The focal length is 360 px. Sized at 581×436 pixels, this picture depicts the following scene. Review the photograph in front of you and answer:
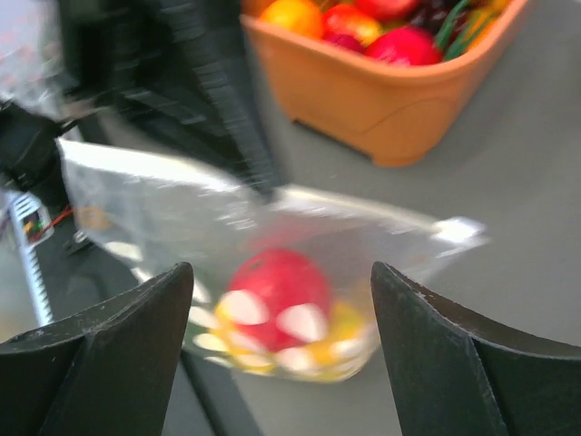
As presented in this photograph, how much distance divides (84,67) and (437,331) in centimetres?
16.5

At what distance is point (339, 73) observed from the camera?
334 millimetres

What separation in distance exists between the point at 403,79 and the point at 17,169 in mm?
410

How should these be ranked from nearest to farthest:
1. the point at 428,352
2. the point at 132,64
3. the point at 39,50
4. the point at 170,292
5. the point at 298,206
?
the point at 428,352
the point at 170,292
the point at 132,64
the point at 298,206
the point at 39,50

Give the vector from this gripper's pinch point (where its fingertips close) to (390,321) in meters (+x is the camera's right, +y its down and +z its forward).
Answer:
(0.038, 0.014, -0.028)

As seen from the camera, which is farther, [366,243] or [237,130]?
[366,243]

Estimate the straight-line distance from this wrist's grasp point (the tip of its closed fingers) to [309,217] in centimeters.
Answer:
4.5

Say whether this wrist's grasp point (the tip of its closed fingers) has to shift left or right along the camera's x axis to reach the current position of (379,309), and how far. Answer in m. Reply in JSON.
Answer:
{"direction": "right", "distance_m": 0.038}

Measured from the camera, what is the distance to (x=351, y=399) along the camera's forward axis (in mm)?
341

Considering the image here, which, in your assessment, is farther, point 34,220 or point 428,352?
point 34,220

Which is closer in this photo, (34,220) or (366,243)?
(366,243)

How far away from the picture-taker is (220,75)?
141 mm

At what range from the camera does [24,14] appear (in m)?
0.580

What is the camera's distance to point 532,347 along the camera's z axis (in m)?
0.067

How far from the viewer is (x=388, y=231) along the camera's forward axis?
17.4 cm

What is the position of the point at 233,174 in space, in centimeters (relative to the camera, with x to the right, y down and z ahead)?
(-2.7, -2.2, 17.3)

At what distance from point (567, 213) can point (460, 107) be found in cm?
16.6

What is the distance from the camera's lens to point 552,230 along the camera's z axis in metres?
0.384

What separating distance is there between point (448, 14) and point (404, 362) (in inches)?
16.01

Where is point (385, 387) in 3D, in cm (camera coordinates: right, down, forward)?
(9.2, 16.0, 34.1)

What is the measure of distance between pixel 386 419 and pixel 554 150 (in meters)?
0.368

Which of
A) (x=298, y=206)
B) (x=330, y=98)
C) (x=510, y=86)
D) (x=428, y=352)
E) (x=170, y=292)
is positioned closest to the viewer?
(x=428, y=352)

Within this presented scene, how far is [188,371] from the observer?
38.0 cm

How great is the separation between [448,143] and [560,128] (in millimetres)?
137

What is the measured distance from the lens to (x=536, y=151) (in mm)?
429

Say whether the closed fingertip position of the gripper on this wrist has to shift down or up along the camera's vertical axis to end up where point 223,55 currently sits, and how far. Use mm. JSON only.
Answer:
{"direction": "up", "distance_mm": 86}

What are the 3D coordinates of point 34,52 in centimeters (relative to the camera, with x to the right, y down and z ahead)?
(-39.6, -26.0, 54.3)
